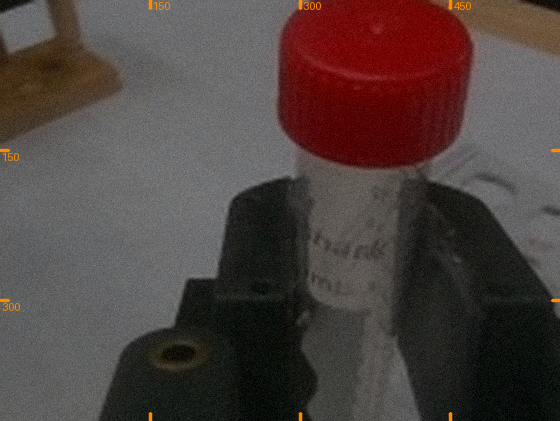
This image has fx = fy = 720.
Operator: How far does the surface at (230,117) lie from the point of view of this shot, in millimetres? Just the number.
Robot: 395
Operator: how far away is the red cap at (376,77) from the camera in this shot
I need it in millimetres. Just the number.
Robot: 58
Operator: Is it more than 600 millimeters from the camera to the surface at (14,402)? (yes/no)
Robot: no
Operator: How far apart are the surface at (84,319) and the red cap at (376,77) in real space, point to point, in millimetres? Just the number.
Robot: 248
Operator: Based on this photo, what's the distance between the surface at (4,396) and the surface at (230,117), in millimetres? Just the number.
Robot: 194
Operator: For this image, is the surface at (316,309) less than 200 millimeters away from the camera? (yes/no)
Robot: yes
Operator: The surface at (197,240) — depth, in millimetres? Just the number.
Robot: 317
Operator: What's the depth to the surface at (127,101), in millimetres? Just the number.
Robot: 414
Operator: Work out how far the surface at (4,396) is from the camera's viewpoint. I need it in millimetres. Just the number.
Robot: 257
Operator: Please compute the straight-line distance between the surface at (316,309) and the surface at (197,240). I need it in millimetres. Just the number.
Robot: 235
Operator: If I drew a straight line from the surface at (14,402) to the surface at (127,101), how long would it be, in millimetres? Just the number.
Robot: 206
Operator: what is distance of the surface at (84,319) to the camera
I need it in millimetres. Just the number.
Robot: 284
